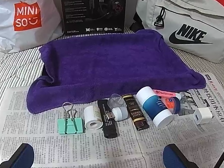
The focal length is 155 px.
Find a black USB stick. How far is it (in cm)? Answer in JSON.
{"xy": [108, 123], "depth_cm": 25.6}
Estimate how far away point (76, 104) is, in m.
0.299
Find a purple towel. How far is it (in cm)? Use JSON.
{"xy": [111, 66], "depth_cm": 37.0}
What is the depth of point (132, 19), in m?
0.558
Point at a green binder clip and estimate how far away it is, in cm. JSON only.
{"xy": [70, 124], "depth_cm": 25.3}
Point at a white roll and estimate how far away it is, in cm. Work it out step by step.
Position in the image: (92, 118)
Edges: (91, 105), (94, 129)
Apparent size = sqrt((94 - 91)^2 + (129 - 105)^2) = 24 px
Physical size: about 4.2 cm
Depth = focal length * physical size / apparent size = 155 * 4.2 / 24 = 27.1 cm
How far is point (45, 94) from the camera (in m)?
0.274
